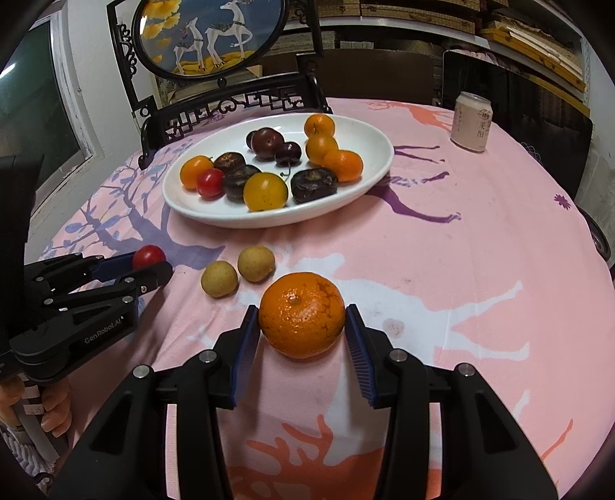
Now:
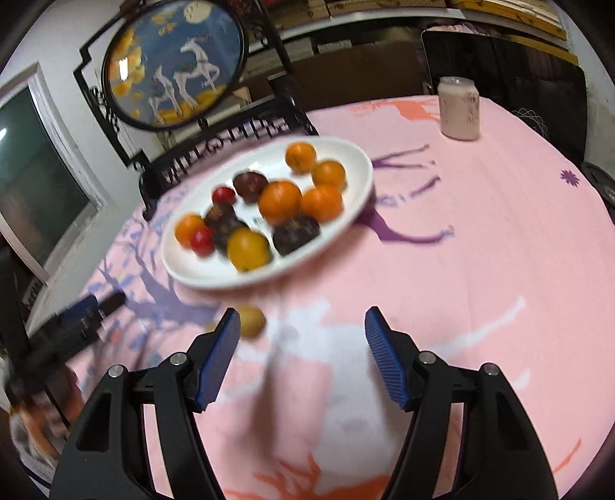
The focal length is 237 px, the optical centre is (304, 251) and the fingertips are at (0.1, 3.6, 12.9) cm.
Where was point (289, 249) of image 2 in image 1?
[309, 197]
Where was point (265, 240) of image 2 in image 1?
[284, 185]
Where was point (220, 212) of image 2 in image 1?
[232, 159]
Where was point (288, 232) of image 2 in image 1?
[308, 181]
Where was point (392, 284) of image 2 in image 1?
[405, 249]
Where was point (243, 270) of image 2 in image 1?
[256, 210]
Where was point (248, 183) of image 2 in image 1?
[266, 138]
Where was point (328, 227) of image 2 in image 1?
[344, 189]
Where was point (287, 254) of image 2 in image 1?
[304, 202]
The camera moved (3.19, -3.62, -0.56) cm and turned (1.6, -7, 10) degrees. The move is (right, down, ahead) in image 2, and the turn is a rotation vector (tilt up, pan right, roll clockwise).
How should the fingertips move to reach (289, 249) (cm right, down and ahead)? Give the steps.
In image 1: (309, 197)
Lens distortion: small
Without the rotation = (309, 197) rotated by (-1.6, 7, -10) degrees = (329, 201)
Disparity in y = 201 − 249 = -48 px
Pixels from centre = 201 − 251 = -50 px
Depth = (focal length × move down − pixels from centre × move ahead) / disparity = (237 × (-3.62) − (-50) × (-0.56)) / (-48) = (-857.94 − 28) / (-48) = -885.94 / (-48) = 18.5 cm
Right of the camera = (x − centre x) × depth / focal length = (289 − 304) × 18.5 / 237 = -1.2 cm
Down from the camera = (y − centre y) × depth / focal length = (249 − 251) × 18.5 / 237 = -0.2 cm
Offset = (right, down, depth) − fingertips = (-1.2, -0.2, 18.5) − (0.1, 3.6, 12.9) = (-1.3, -3.8, 5.6) cm
Between the fingers? no
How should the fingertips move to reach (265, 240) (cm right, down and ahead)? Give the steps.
In image 1: (284, 185)
Lens distortion: small
Without the rotation = (284, 185) rotated by (-1.6, 7, -10) degrees = (302, 194)
Disparity in y = 194 − 240 = -46 px
Pixels from centre = 194 − 251 = -57 px
Depth = (focal length × move down − pixels from centre × move ahead) / disparity = (237 × (-3.62) − (-57) × (-0.56)) / (-46) = (-857.94 − 31.92) / (-46) = -889.86 / (-46) = 19.3 cm
Right of the camera = (x − centre x) × depth / focal length = (265 − 304) × 19.3 / 237 = -3.2 cm
Down from the camera = (y − centre y) × depth / focal length = (240 − 251) × 19.3 / 237 = -0.9 cm
Offset = (right, down, depth) − fingertips = (-3.2, -0.9, 19.3) − (0.1, 3.6, 12.9) = (-3.3, -4.5, 6.4) cm
Between the fingers? no
